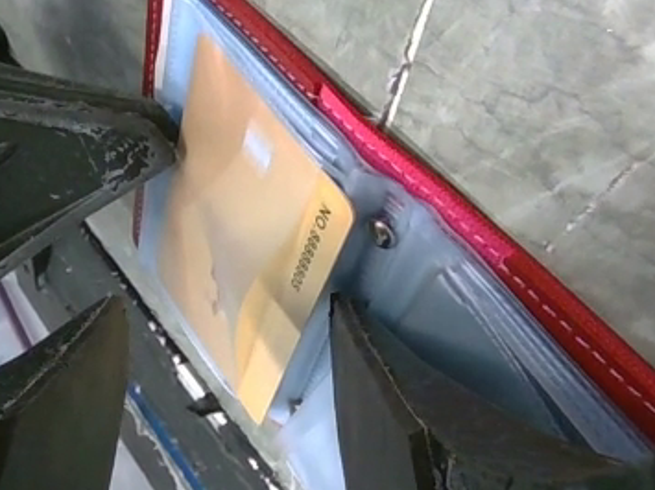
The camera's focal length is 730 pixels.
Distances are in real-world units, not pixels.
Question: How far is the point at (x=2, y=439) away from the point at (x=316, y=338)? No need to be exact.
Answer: Roughly 0.08 m.

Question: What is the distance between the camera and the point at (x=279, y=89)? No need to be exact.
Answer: Roughly 0.13 m.

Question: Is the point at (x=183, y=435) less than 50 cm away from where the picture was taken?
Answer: Yes.

